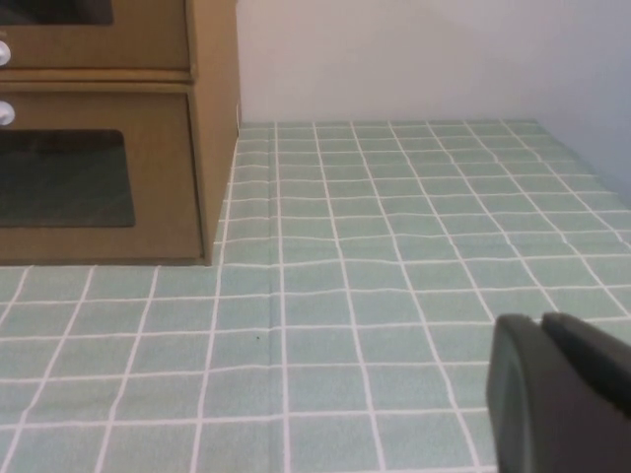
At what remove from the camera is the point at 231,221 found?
48.7 centimetres

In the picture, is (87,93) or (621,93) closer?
(87,93)

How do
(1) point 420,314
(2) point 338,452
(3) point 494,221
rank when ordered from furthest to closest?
(3) point 494,221 > (1) point 420,314 > (2) point 338,452

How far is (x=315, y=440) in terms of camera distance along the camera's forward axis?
0.299 meters

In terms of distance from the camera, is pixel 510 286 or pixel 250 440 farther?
pixel 510 286

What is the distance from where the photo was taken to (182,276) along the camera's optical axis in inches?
16.52

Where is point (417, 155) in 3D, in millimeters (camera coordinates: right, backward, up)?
(112, -611, 90)

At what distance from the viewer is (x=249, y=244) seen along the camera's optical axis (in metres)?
0.455

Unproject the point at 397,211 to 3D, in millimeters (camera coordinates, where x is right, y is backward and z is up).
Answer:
(76, -503, 27)

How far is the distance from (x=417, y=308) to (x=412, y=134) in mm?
318

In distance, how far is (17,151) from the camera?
0.413 m

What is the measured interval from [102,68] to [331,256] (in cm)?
20.2

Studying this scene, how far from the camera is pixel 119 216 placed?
1.412 ft

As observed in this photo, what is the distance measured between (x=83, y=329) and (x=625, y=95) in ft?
2.209

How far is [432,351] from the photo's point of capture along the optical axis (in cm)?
35.7

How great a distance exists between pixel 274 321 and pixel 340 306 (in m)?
0.045

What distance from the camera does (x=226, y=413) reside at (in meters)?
0.314

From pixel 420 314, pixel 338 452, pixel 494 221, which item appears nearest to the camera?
pixel 338 452

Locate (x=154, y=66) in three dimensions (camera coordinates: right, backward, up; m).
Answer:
(-0.099, -0.389, 0.115)

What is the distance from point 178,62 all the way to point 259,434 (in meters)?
0.238

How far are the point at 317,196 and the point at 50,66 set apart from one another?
0.234 m

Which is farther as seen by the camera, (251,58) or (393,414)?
(251,58)

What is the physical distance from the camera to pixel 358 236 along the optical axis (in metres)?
0.468
